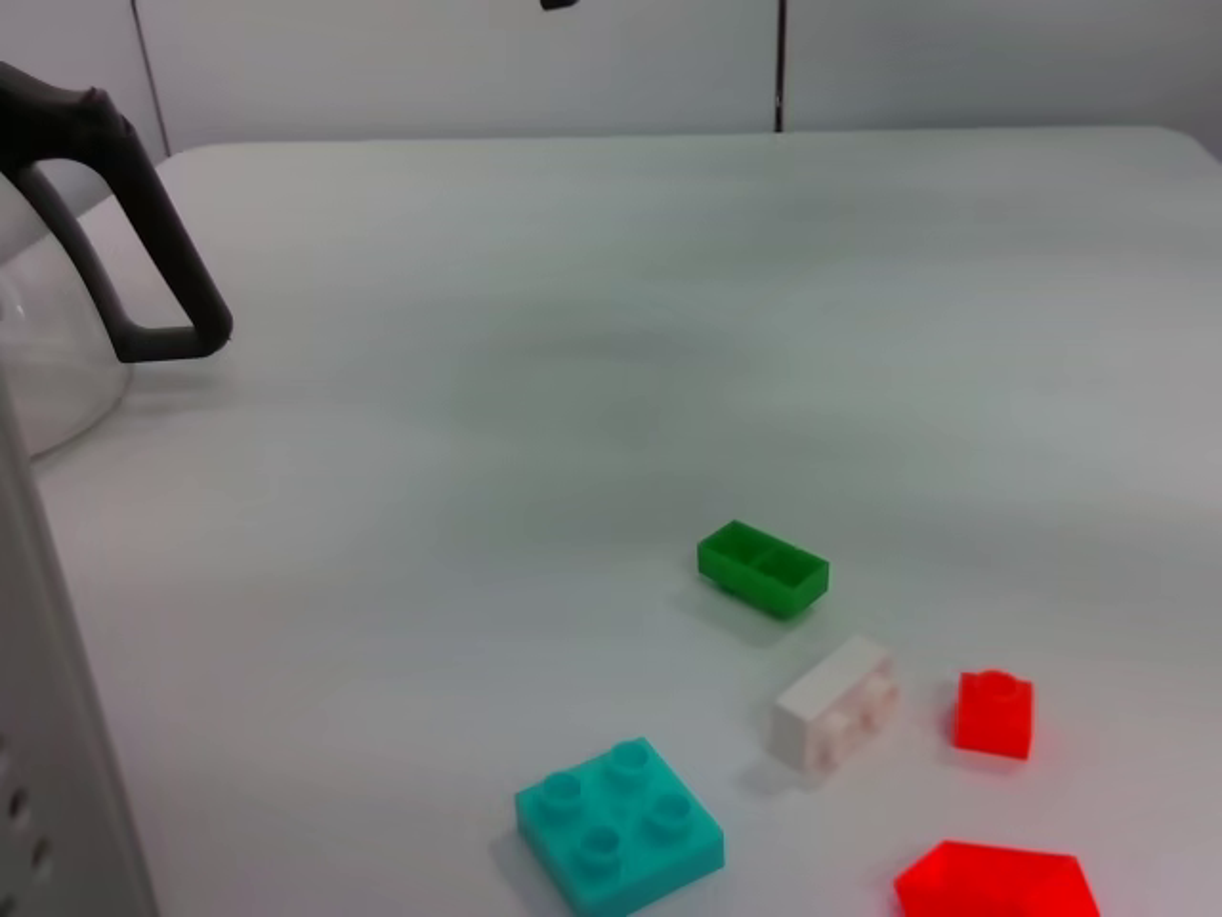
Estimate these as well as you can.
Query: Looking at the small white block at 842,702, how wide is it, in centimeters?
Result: About 2.0 cm
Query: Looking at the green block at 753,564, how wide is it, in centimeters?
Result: About 1.8 cm
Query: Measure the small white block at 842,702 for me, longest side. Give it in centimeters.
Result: About 3.4 cm
